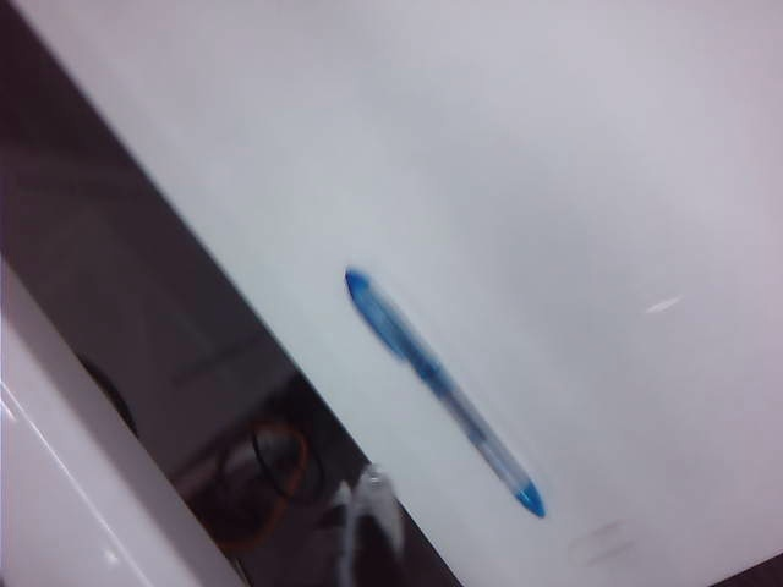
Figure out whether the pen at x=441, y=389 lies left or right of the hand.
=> Right.
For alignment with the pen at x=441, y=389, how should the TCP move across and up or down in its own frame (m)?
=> Right by 0.03 meters / down by 0.11 meters.
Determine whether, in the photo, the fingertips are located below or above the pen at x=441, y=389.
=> Below.
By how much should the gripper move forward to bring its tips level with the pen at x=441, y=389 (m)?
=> 0.15 meters.
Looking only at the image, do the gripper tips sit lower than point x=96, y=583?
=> No.
